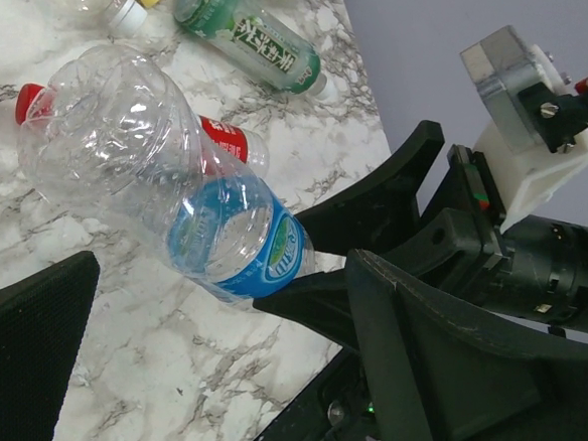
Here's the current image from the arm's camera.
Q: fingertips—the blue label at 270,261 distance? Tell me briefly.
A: Estimated at 7.6 cm.
